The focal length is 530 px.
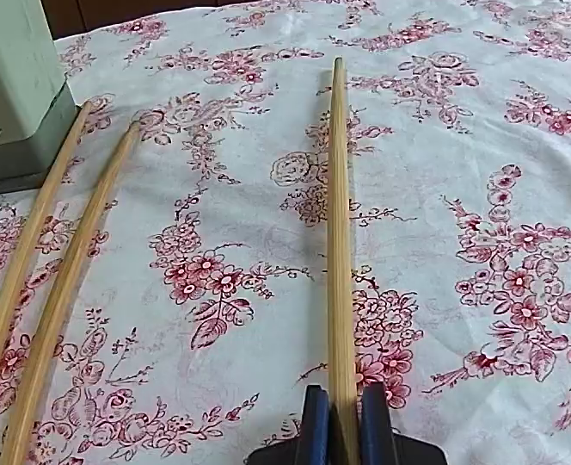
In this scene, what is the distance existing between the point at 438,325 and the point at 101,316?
0.102 m

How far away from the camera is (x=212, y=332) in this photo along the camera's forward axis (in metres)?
0.151

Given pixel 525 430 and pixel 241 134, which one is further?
pixel 241 134

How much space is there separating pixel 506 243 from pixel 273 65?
0.154 m

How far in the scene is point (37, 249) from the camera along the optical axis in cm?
18.7

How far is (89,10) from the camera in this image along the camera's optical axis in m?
1.294

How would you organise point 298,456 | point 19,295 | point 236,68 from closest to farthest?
1. point 298,456
2. point 19,295
3. point 236,68

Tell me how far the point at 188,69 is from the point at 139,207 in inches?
4.15

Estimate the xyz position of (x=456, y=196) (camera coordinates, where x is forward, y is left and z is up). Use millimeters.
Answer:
(181, -60, 13)

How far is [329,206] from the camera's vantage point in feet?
0.587

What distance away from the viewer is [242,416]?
0.131 metres

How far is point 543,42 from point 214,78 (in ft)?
0.610

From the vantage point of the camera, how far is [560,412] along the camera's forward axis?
0.118 meters

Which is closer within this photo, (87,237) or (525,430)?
(525,430)

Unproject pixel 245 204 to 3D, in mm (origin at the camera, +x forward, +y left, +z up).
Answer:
(190, 14, 10)

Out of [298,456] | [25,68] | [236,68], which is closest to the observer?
[298,456]

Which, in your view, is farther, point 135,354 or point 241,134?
point 241,134

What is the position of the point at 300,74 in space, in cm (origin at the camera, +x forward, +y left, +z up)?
(25.3, -0.6, 7.7)

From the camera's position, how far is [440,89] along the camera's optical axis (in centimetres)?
23.3

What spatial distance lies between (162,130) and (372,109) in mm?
93

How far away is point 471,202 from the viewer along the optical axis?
0.587 ft

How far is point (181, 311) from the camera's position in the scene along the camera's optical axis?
15.8 cm

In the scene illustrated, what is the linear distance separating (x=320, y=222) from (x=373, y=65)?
0.115 meters
